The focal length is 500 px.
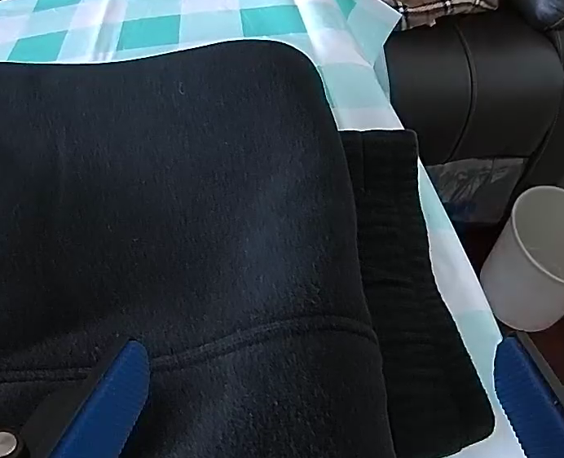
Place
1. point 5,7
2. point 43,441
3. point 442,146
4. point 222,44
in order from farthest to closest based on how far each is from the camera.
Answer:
point 442,146 > point 5,7 > point 222,44 > point 43,441

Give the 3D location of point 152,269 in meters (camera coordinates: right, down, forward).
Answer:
(-0.053, 0.017, 0.200)

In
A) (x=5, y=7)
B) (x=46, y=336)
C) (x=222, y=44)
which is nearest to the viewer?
(x=46, y=336)

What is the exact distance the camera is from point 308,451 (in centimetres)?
13.9

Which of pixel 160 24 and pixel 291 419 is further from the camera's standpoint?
pixel 160 24

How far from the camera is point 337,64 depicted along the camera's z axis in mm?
392

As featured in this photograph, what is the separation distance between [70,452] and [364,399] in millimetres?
101

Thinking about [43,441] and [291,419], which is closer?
[43,441]

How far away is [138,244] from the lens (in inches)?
8.18

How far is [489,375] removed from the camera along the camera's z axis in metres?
0.24

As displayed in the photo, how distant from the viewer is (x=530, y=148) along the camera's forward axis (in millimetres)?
815

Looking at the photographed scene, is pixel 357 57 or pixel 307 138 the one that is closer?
pixel 307 138

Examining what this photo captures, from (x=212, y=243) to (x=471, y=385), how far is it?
0.401ft

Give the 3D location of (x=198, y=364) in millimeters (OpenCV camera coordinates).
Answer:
(-28, 45, 163)

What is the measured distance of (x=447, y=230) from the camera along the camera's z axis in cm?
29.5

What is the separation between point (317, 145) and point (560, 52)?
716 mm

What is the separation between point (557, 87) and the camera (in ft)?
2.38

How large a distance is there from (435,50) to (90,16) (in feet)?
1.59

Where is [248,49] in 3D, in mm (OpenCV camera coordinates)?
(-19, -93, 250)

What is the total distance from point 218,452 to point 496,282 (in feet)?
2.91

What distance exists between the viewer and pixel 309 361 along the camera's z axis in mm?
156

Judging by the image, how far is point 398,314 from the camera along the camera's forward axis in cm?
21.4

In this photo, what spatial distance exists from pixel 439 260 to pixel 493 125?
22.16 inches
